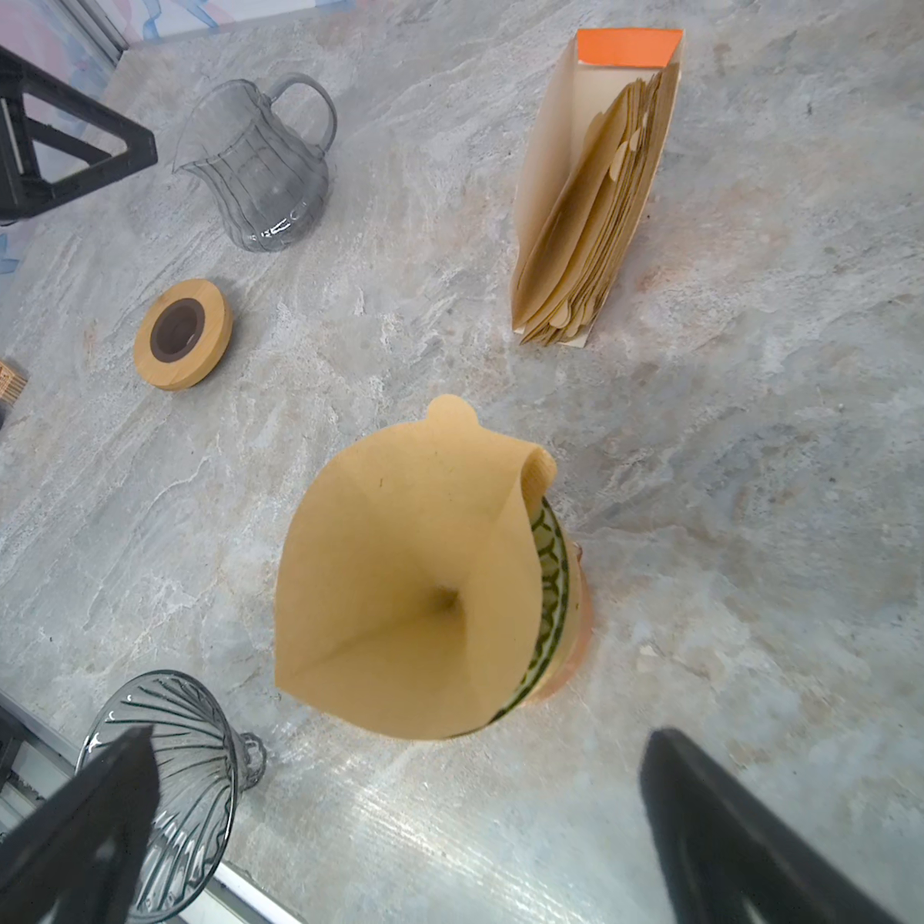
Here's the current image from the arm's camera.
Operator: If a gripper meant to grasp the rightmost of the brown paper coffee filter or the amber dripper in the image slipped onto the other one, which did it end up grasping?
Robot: The brown paper coffee filter
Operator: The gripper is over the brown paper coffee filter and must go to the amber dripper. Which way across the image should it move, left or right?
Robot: Right
